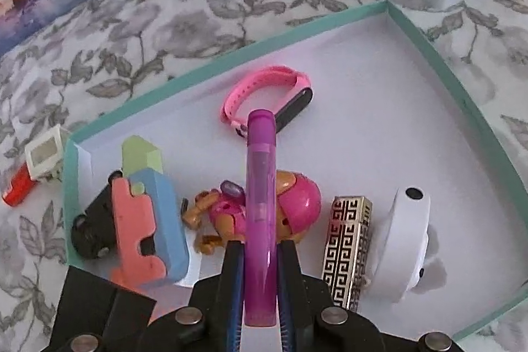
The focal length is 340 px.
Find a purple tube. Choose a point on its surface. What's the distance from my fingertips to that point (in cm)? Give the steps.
Where the fingertips would meet: pixel (258, 254), depth ≈ 12.9 cm
Purple tube: pixel (260, 261), depth ≈ 10.9 cm
Forward = object depth - fingertip depth = 10.9 - 12.9 = -2.0 cm
Right of the fingertips ≈ 0.0 cm
Down from the fingertips ≈ -0.3 cm
Distance = √(forward² + right² + down²) = √((-2.0)² + 0.0² + (-0.3)²) = 2.0 cm
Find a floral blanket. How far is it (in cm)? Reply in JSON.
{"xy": [140, 32], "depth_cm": 33.7}
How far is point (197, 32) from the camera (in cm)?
31.1
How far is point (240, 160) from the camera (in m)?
0.238
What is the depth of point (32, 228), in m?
0.270
